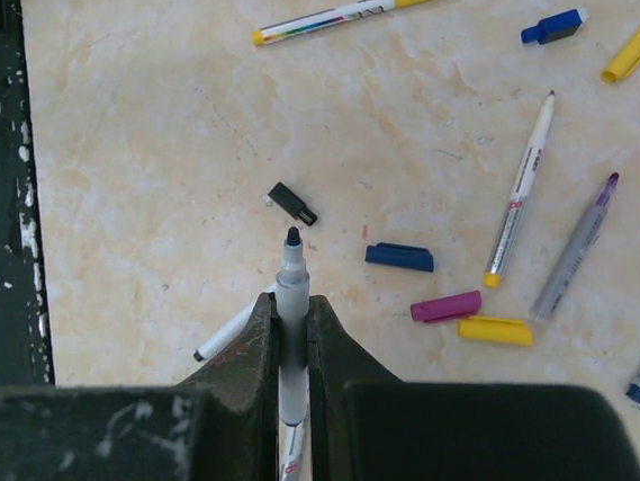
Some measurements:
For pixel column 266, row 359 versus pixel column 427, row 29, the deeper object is pixel column 427, row 29.
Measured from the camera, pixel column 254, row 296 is 28.5cm away.
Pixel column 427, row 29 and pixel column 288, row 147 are 12.4cm apart.
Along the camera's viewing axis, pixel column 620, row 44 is 28.7cm out.
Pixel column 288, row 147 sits 29.7cm from the camera.
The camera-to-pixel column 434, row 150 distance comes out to 28.8cm.
